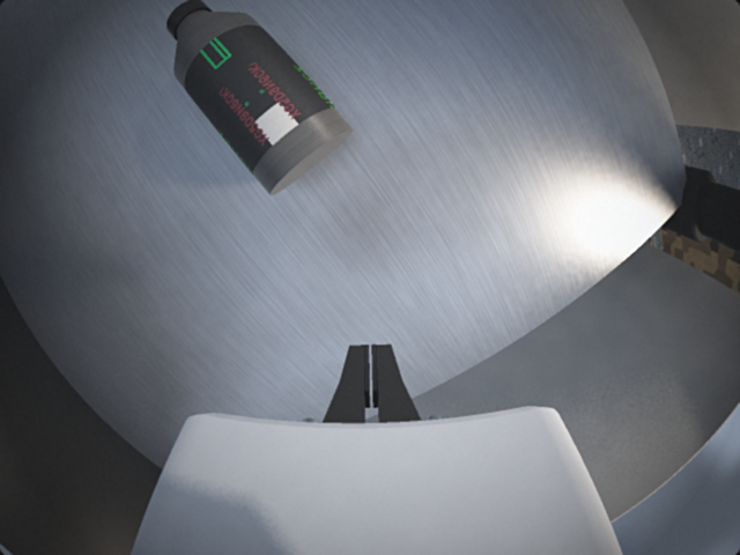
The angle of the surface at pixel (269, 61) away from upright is 47°.
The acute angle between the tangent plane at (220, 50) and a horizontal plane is 11°.
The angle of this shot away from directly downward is 23°.
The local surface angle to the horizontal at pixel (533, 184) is 0°.
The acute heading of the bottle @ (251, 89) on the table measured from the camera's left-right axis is 53°.
